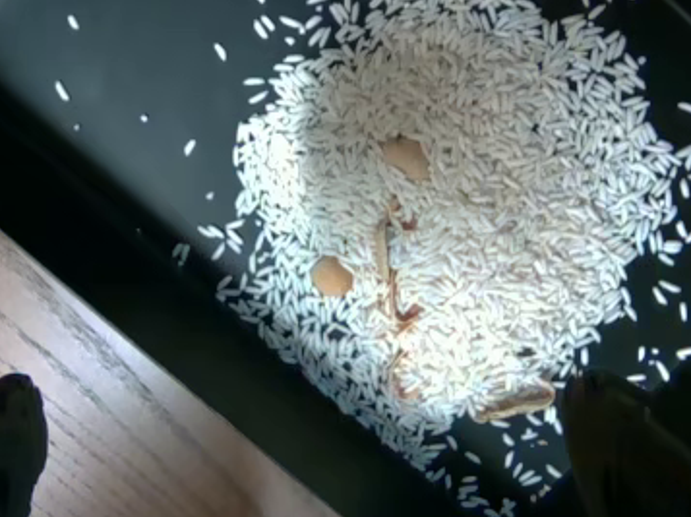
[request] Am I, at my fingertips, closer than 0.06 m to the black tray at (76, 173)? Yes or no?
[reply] no
